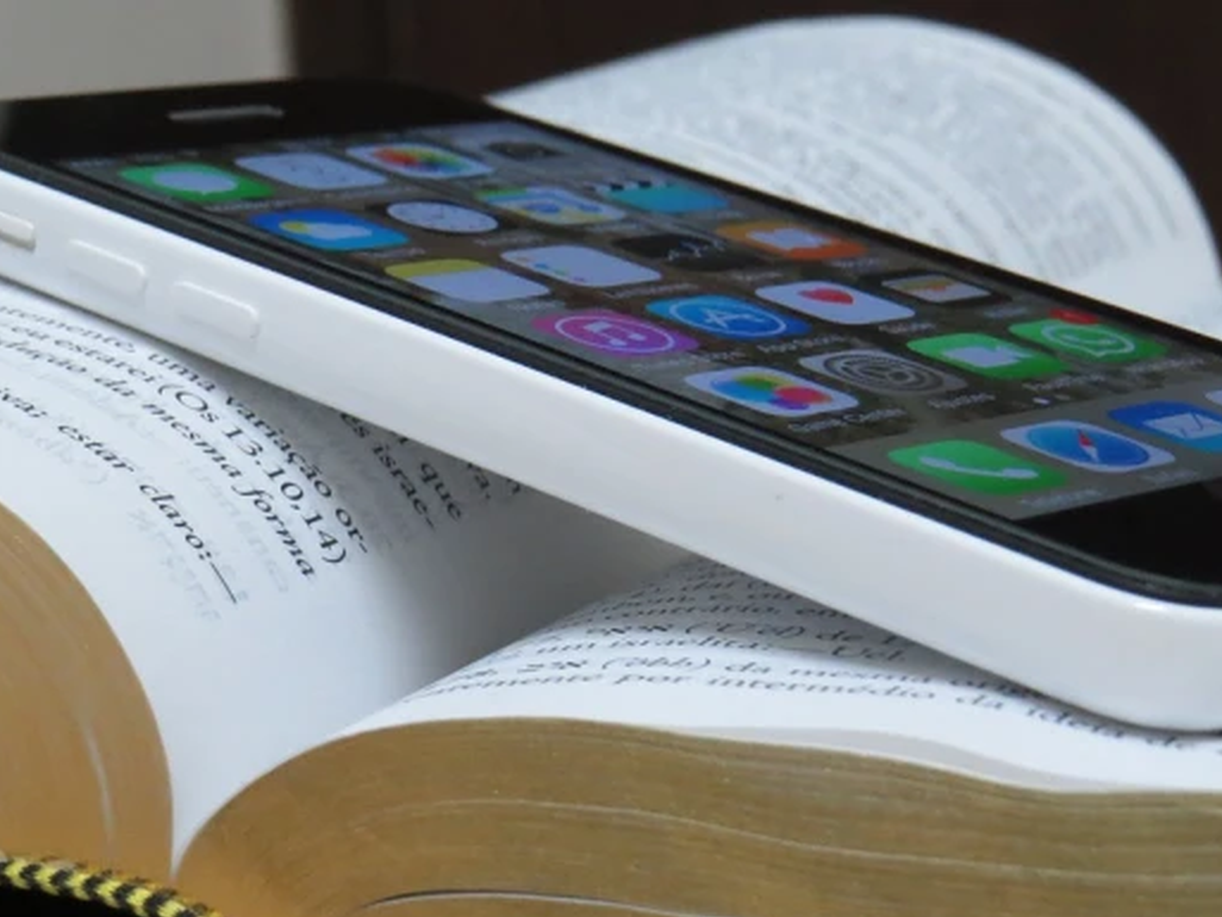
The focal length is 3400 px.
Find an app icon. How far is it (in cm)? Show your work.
Location: (977, 468)
Endpoints: (887, 453), (1061, 482)
Apparent size = √((1061 - 887)² + (482 - 453)²) = 176 px
Physical size ≈ 1.2 cm
Depth = focal length · physical size / apparent size = 3400 · 1.2 / 176 = 23.2 cm
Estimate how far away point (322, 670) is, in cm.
25.1
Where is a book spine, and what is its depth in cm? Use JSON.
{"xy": [122, 903], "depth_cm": 23.6}
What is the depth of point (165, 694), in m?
0.24
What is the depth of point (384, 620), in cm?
25.9
